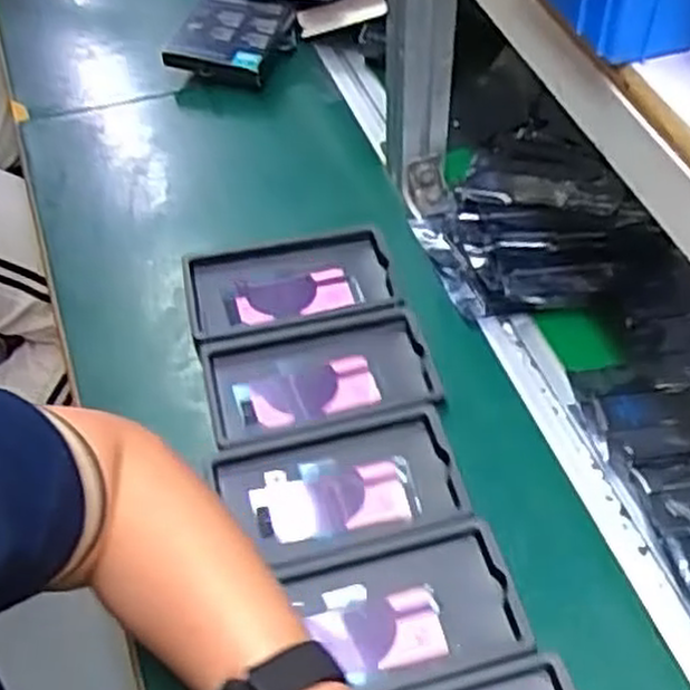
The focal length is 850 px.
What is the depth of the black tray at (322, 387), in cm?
61.8
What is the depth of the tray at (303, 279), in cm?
66.8
